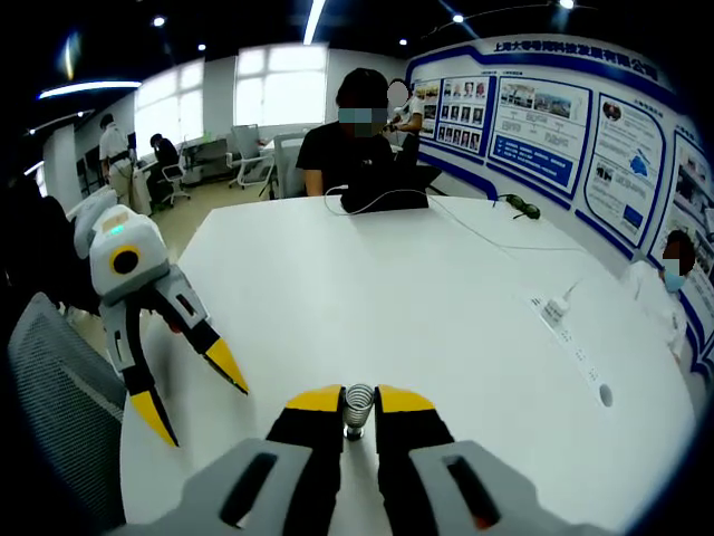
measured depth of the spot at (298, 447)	5.1cm.
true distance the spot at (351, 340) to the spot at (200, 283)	24.6cm.
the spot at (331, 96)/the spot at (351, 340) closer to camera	The spot at (351, 340).
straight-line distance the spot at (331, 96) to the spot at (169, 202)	341.2cm.
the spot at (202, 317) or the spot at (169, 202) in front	The spot at (202, 317).
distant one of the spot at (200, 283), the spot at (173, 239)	The spot at (173, 239).
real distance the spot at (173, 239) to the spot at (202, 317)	247.1cm.
